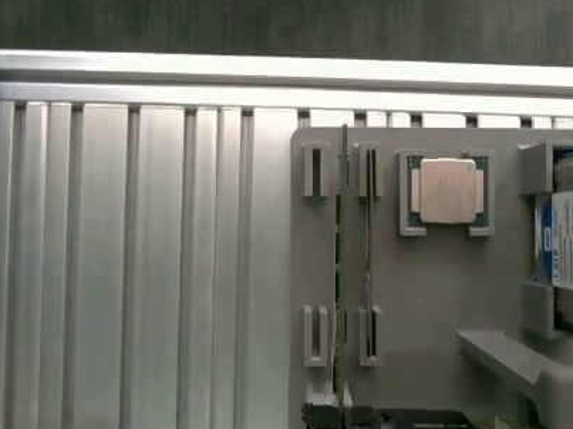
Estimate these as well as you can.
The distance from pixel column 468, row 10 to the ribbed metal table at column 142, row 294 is 1129 millimetres.
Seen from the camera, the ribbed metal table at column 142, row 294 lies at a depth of 392 millimetres.
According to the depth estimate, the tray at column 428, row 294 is 382 millimetres from the camera.
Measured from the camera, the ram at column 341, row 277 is 379 millimetres away.
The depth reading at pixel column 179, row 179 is 394 millimetres.
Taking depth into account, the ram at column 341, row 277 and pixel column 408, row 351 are 69 millimetres apart.
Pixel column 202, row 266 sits 393 millimetres from the camera.
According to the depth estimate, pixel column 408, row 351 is 381 millimetres from the camera.
